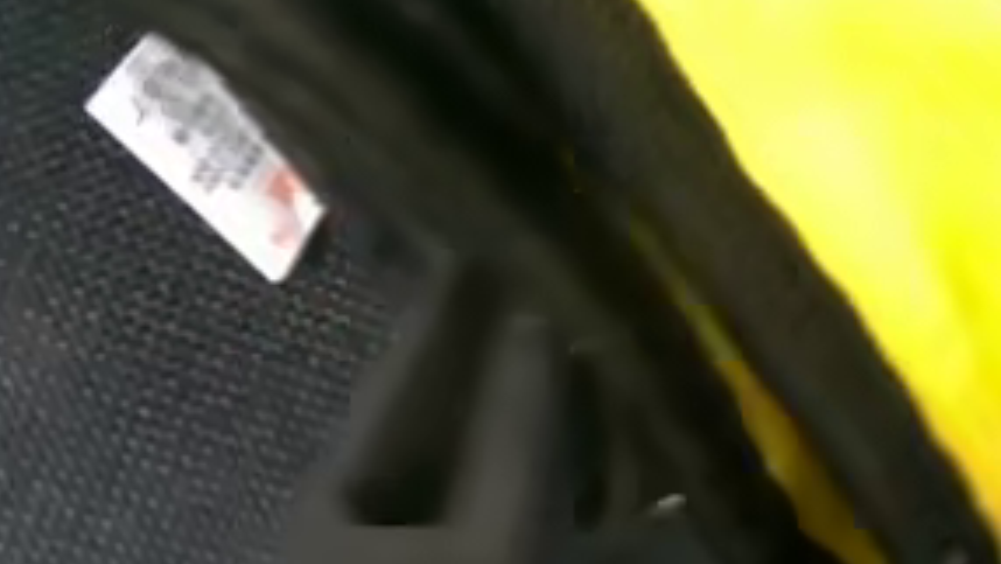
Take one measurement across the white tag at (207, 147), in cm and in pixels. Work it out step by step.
True size ~ 2.4 cm
Edge pixels: (116, 63), (309, 241)
Apparent size = sqrt((309 - 116)**2 + (241 - 63)**2) = 263 px
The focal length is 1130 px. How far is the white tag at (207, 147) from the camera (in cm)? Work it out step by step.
Depth = focal length * true size / apparent size = 1130 * 2.4 / 263 = 10.3 cm
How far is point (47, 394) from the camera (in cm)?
11.1
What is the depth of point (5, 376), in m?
0.110
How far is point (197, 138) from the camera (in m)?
0.110
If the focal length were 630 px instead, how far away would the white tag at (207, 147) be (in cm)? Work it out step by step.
Depth = focal length * true size / apparent size = 630 * 2.4 / 263 = 5.7 cm
